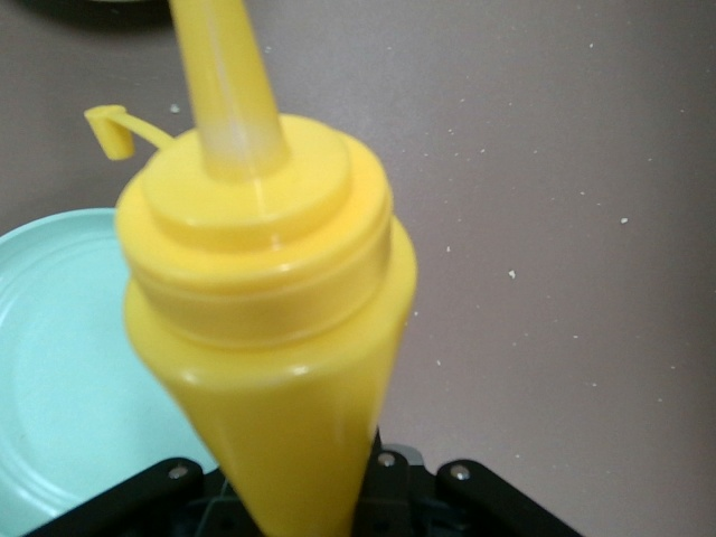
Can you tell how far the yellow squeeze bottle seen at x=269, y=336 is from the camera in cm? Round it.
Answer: 7 centimetres
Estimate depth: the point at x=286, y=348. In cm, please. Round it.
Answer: 7 centimetres
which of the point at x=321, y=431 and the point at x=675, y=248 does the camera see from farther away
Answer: the point at x=675, y=248
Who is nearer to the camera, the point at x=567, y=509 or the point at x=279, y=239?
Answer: the point at x=279, y=239
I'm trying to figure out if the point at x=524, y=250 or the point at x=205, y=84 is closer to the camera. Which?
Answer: the point at x=205, y=84
